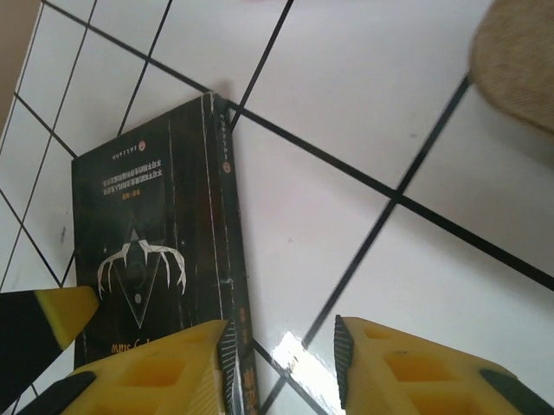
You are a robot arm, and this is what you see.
Prompt: Which of the spot at pixel (500, 96) and the spot at pixel (436, 225) is at the front, depth-wise?
(A) the spot at pixel (500, 96) (B) the spot at pixel (436, 225)
Response: A

Prompt: Which of the spot at pixel (75, 150) and the spot at pixel (443, 203) is at the front, depth-wise?
(A) the spot at pixel (443, 203) (B) the spot at pixel (75, 150)
Response: A

Prompt: Which of the spot at pixel (472, 369) and the spot at pixel (300, 331) is at the front, depth-wise?
(A) the spot at pixel (300, 331) (B) the spot at pixel (472, 369)
Response: B

Prompt: i need the depth for the spot at pixel (201, 376)
(A) 3.5 centimeters (B) 6.5 centimeters
Response: B

Prompt: need distance the spot at pixel (300, 331) to the spot at pixel (201, 376)
(A) 2.6 centimeters (B) 10.3 centimeters (C) 5.2 centimeters
Response: B

Prompt: How far is the spot at pixel (443, 203) from the spot at pixel (75, 150)?
(A) 28.5 centimeters (B) 50.9 centimeters
Response: A

